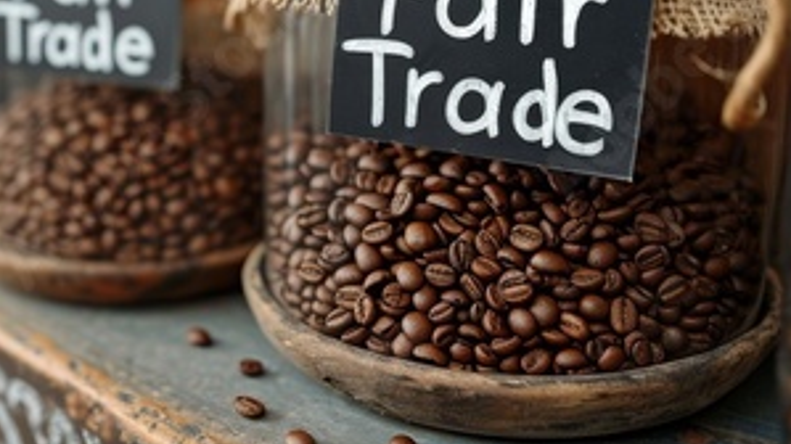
The camera's distance to the glass jar with beans at x=517, y=46 comes out to 43.2 centimetres.
The camera's distance to the black chalkboard label at x=496, y=40 comes out to 43.5 centimetres.
The camera's distance to the point at x=72, y=257 comes out to 56.9 centimetres.
The camera's distance to the point at x=400, y=347 comes out to 45.1 centimetres.
The camera's distance to the point at x=167, y=268 comes out to 56.2 centimetres.
The camera's distance to the point at x=186, y=284 comes out to 56.9 centimetres.
